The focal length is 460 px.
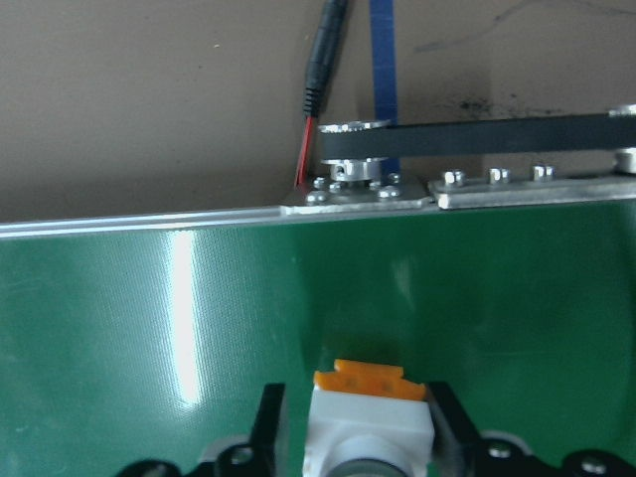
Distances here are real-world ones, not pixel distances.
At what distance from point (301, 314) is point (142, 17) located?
15.3cm

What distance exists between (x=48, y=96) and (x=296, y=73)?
12.0 centimetres

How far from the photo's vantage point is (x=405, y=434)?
132 millimetres

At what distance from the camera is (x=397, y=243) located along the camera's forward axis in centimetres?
15.3

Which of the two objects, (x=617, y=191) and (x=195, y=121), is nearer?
(x=617, y=191)

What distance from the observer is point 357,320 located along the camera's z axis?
0.531 feet

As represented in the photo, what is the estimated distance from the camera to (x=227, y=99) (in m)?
0.213

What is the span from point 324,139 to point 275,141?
0.052 meters

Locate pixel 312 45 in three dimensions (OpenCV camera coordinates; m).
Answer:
(-0.004, -0.086, 0.204)

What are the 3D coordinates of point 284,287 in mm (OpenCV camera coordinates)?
(-13, 17, 161)

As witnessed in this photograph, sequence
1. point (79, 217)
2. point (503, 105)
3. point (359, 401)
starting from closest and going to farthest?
point (359, 401) → point (503, 105) → point (79, 217)

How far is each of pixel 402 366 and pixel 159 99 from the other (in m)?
0.161

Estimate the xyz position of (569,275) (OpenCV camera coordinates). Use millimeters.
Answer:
(82, 12, 152)

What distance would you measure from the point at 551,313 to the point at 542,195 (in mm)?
42

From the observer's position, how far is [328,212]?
0.154m

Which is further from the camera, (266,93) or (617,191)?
(266,93)

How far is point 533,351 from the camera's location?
160mm

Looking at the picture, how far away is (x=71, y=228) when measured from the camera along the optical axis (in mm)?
164

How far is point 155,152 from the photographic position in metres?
0.222

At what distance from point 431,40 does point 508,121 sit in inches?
2.83

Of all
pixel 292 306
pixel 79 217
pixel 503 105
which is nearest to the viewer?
pixel 292 306

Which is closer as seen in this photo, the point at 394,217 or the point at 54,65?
the point at 394,217

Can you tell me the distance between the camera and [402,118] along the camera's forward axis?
0.209 metres
